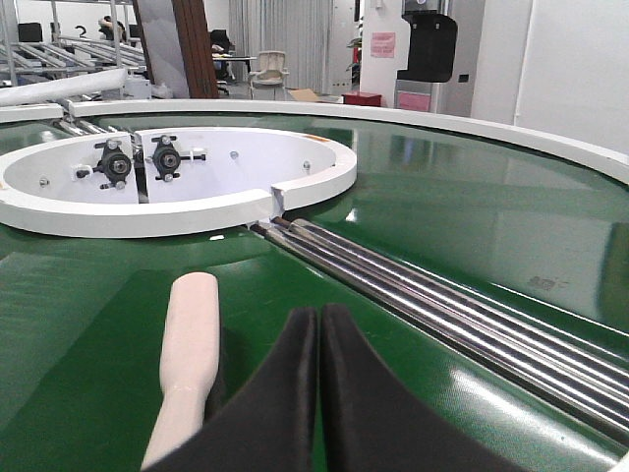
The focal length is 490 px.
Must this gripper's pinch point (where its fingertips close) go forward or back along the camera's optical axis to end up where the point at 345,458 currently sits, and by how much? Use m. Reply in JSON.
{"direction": "back", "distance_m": 0.051}

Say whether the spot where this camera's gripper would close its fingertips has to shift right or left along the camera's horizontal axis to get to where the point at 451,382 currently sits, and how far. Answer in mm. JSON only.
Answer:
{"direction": "right", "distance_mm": 104}

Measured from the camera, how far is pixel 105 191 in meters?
1.037

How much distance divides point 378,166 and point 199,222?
1.617 feet

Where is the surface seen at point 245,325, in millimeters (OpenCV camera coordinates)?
(-66, 99, 447)

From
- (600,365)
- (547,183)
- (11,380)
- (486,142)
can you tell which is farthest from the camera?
(486,142)

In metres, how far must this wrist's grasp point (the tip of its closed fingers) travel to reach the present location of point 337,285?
0.404

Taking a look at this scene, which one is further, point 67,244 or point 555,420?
point 67,244

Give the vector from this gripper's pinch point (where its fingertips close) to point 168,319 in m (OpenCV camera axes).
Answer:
(-0.110, 0.044, 0.239)

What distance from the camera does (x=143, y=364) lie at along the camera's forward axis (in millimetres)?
392

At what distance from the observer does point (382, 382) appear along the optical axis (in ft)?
0.271

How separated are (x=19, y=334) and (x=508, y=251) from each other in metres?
0.542

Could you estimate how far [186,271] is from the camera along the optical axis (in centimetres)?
54.5

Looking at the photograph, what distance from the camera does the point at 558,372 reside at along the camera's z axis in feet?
1.293

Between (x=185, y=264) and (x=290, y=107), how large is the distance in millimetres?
1239

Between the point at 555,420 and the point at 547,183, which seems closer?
the point at 555,420

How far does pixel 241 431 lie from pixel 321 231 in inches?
23.82

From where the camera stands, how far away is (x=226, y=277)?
0.534m

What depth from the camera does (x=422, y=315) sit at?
47.1 centimetres

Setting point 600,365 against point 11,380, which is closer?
point 11,380

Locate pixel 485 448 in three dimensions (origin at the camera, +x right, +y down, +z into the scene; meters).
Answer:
(0.022, 0.030, 0.063)

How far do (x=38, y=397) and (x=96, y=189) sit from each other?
0.737 metres

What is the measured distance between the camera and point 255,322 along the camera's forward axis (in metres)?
0.453

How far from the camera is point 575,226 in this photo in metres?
0.708

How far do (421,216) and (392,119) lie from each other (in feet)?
2.859

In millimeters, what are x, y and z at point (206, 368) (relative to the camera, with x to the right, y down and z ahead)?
(-68, 92, 298)

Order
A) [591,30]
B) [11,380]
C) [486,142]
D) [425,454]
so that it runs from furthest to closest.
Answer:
1. [591,30]
2. [486,142]
3. [11,380]
4. [425,454]
